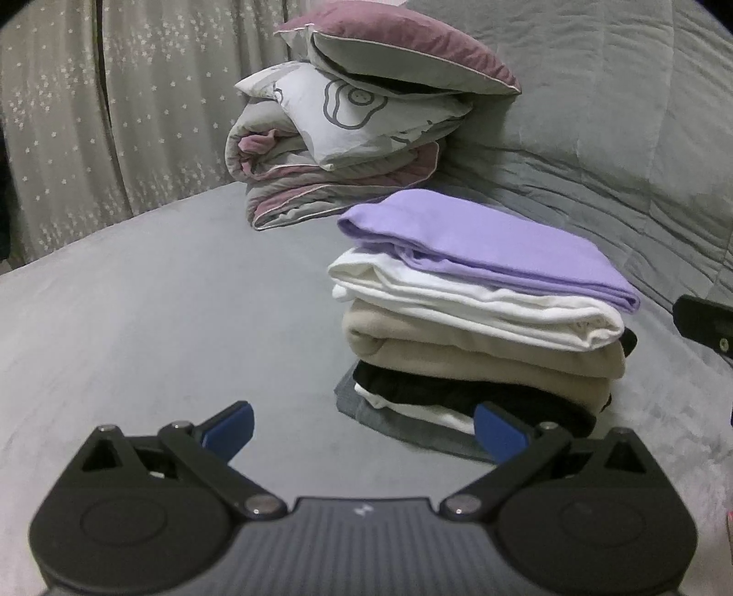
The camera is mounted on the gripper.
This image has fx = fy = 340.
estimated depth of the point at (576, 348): 15.4 cm
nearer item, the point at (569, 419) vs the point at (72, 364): The point at (569, 419)
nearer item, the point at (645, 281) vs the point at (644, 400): The point at (644, 400)
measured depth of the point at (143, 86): 142.3 cm
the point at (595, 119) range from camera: 38.1 cm
